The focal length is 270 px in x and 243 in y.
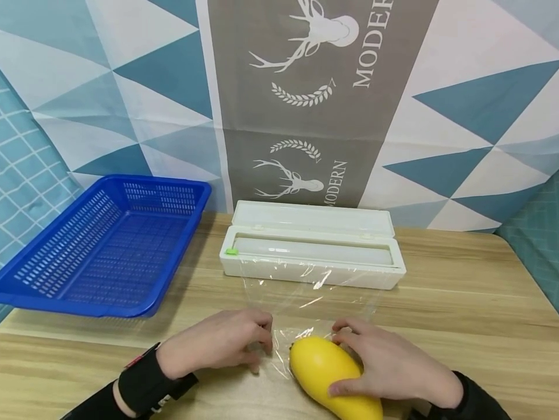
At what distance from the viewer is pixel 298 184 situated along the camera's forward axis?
58.9 cm

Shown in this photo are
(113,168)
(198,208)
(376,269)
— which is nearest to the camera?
(376,269)

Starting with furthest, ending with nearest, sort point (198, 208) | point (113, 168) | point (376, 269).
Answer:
1. point (113, 168)
2. point (198, 208)
3. point (376, 269)

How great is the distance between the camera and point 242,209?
23.04 inches

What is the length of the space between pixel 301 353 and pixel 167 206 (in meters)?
0.471

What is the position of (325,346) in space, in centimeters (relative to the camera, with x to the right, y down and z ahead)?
(6.8, 22.8, 40.7)

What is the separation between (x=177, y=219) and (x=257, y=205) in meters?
0.215

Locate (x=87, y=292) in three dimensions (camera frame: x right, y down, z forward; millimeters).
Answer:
(-362, 173, 509)

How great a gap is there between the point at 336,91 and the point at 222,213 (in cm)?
41.8

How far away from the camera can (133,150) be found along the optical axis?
0.587 m

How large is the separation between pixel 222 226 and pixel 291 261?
0.243m

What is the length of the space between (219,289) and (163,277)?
133 millimetres

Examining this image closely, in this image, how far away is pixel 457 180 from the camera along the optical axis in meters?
0.541

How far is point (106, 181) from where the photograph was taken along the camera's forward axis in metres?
0.616

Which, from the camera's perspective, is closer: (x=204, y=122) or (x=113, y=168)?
(x=204, y=122)

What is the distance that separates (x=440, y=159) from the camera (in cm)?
50.9

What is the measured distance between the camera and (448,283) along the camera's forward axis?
554 mm

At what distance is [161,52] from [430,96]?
1.417 feet

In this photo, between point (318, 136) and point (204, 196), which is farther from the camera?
point (204, 196)

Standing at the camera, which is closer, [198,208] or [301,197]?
[198,208]

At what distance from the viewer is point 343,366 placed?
15.24 inches

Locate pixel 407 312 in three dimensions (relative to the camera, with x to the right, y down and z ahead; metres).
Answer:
(0.237, 0.211, 0.502)

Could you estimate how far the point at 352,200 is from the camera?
61.7 centimetres
